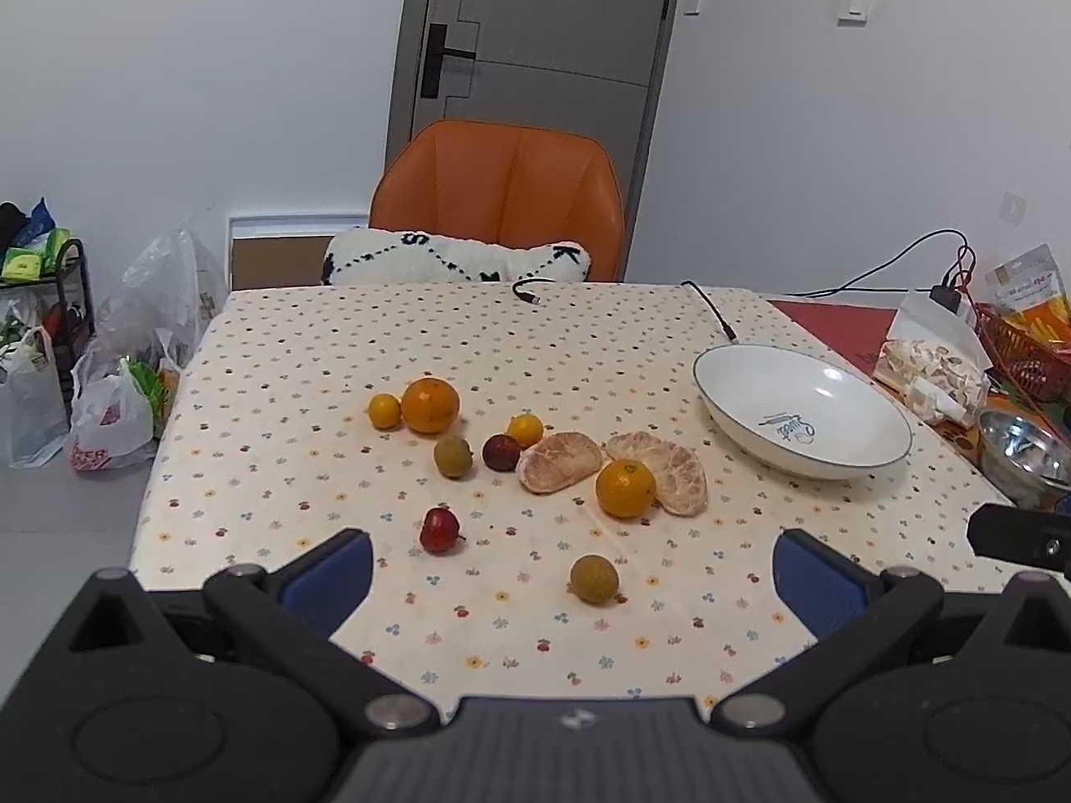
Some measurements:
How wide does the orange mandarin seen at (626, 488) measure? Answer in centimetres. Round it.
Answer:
Something like 4 cm.
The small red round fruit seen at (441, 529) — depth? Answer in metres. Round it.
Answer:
Around 0.33 m.
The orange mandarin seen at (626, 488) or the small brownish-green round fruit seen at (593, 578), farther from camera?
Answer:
The more distant is the orange mandarin.
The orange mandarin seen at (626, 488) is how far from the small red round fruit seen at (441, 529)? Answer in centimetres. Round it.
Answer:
Approximately 12 cm.
